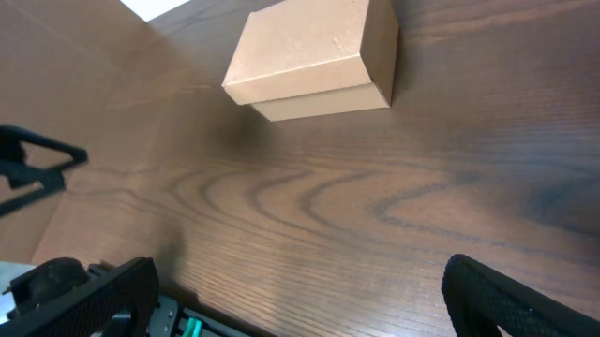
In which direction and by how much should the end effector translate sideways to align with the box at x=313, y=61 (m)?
0.016 m right, approximately.

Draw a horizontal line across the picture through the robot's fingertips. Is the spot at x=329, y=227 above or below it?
The spot at x=329, y=227 appears above the robot's fingertips in the picture.

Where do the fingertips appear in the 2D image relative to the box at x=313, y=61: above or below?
In the 2D image, the fingertips are below the box at x=313, y=61.

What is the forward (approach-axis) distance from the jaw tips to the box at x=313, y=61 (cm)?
27.5 cm in the pointing direction.

